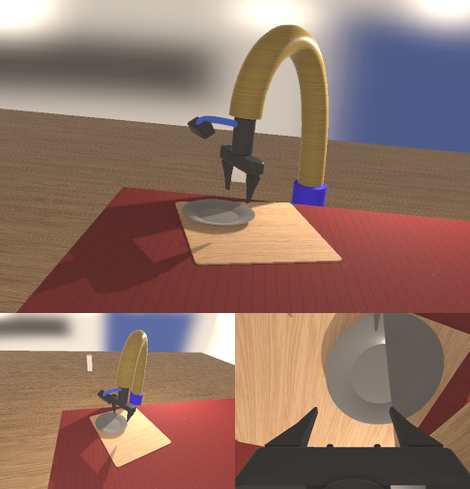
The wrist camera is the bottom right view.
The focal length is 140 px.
How far does the plate at pixel (384, 367) lie from the point of view of this shot, in mm? -> 204
dist point (456, 342) to the plate at pixel (384, 367), in mm? -> 100
What's the distance to point (283, 402) from the camera position, in mm? -> 237
Identify whichever of point (450, 327) and point (397, 401) lies farther from the camera. -> point (397, 401)
Given point (373, 409) and point (449, 426), return the one closer to the camera. -> point (373, 409)
How far away does point (456, 342) sit from the point where this was shot, in mm? -> 192
Where along the depth axis is point (400, 373), counting from the camera, in mm? -> 209
